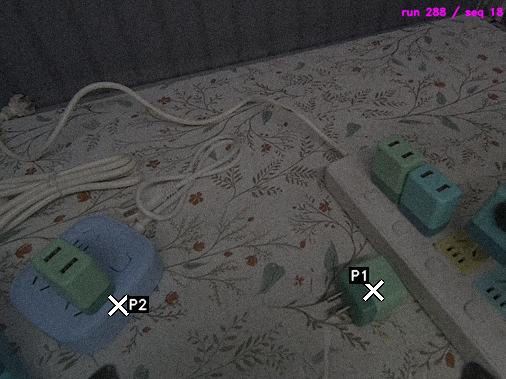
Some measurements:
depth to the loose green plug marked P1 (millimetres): 278
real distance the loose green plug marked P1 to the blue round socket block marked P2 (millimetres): 206
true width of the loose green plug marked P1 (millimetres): 50
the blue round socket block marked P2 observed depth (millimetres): 273
